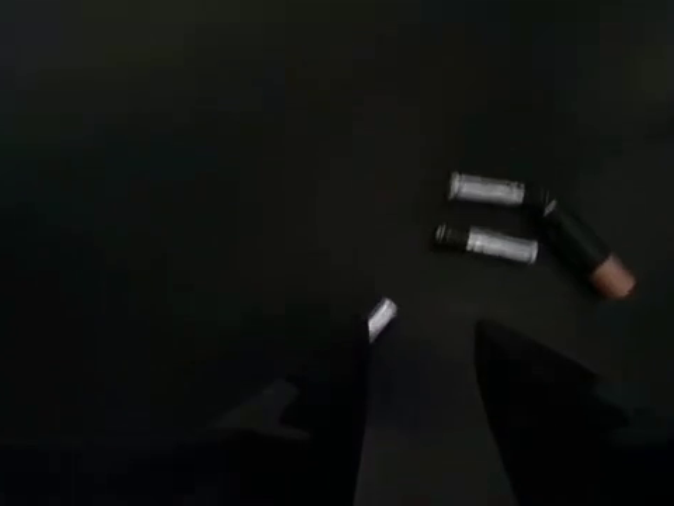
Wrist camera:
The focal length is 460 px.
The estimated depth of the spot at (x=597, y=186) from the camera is 20.2 centimetres.
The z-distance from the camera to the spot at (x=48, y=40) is 19.2 centimetres.
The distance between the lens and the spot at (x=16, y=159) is 18.2 centimetres.
